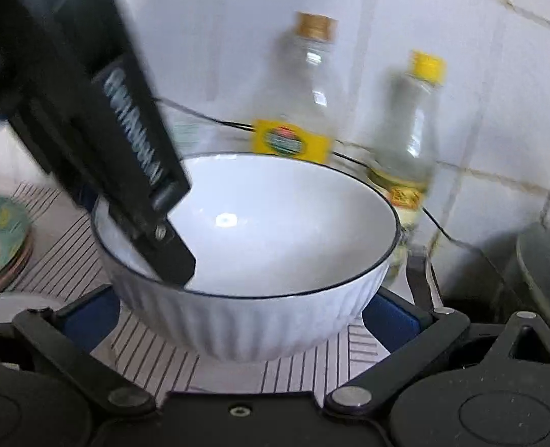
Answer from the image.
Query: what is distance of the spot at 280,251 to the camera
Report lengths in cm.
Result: Around 17.6 centimeters.
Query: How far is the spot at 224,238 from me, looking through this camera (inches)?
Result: I'd estimate 7.0 inches.
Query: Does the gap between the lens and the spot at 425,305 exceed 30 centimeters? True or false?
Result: true
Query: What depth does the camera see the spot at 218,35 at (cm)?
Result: 36.3 centimeters from the camera.
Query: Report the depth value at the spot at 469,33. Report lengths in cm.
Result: About 33.7 centimeters.
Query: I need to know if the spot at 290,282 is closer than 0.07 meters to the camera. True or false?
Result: false
